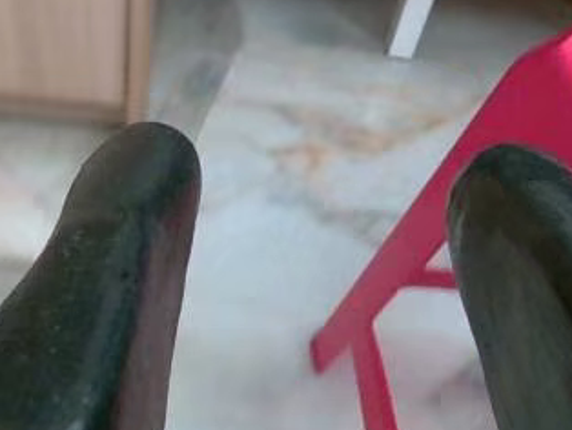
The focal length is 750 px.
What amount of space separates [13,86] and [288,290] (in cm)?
35.8

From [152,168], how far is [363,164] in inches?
32.94

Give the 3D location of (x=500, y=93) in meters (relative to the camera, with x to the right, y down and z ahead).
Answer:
(0.129, -0.073, 0.446)

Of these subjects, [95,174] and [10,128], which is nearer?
[95,174]

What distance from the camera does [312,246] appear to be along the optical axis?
2.705ft

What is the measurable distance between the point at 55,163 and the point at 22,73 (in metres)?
0.12

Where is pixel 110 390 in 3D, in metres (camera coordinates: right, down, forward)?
(-0.014, 0.014, 0.059)

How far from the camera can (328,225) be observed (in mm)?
847

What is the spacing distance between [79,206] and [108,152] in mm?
18

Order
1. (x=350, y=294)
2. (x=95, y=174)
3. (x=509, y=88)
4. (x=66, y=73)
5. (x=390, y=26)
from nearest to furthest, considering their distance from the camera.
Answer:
(x=95, y=174), (x=509, y=88), (x=350, y=294), (x=66, y=73), (x=390, y=26)

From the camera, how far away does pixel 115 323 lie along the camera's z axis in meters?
0.06

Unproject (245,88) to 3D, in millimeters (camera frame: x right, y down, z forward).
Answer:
(-55, -168, 969)

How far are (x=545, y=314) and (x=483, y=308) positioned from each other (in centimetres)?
2.1

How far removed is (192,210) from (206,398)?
0.61 meters

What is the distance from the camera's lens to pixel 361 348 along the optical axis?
62.7 cm

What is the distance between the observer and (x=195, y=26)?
3.392ft

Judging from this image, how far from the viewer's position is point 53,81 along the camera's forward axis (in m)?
0.76

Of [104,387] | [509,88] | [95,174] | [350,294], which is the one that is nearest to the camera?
[104,387]

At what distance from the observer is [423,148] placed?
0.95 metres

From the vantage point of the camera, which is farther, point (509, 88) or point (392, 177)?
point (392, 177)

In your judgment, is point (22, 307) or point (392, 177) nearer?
point (22, 307)

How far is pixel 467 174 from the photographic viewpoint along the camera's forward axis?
103 millimetres

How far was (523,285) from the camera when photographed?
0.267 ft
